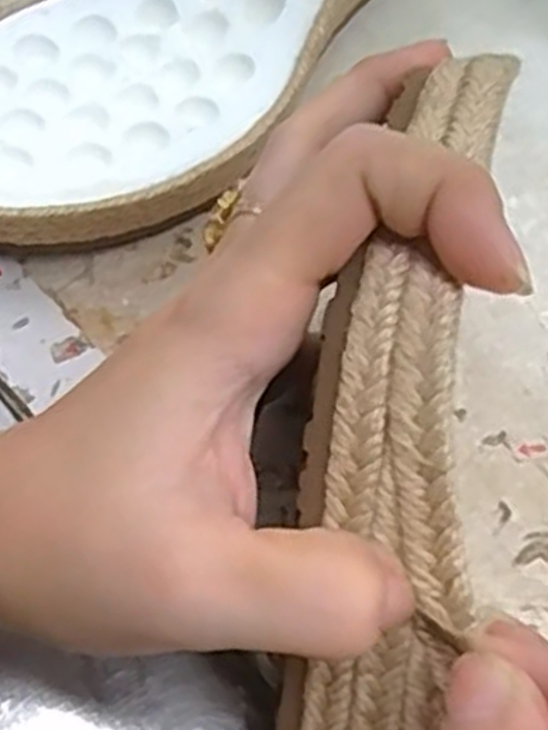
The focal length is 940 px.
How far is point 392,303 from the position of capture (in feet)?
0.593

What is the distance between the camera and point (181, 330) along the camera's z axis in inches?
7.15

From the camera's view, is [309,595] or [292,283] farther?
[292,283]

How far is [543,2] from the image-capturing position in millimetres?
363

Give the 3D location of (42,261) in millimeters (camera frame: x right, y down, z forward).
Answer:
(-70, -31, 279)

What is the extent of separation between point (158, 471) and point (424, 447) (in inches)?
1.93

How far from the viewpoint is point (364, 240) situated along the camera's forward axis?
183 millimetres

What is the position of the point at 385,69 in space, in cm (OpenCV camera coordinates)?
(2.5, -6.7, 22.0)

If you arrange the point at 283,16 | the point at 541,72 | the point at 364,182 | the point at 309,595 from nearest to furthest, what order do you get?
the point at 309,595 → the point at 364,182 → the point at 283,16 → the point at 541,72

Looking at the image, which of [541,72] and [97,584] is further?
[541,72]

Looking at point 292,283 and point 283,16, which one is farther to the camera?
point 283,16

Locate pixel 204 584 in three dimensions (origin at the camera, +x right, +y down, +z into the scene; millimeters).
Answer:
(-11, 36, 152)

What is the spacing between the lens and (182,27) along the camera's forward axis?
300mm

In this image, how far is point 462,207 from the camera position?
171 mm

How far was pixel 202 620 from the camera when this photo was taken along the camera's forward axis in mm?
153

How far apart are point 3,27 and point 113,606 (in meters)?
0.208

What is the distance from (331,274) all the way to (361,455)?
3.5cm

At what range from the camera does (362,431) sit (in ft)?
0.586

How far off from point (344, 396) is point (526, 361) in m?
0.121

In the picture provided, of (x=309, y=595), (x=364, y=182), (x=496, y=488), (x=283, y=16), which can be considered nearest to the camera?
(x=309, y=595)

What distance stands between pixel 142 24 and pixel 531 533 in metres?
0.194

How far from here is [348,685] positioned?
0.183 metres
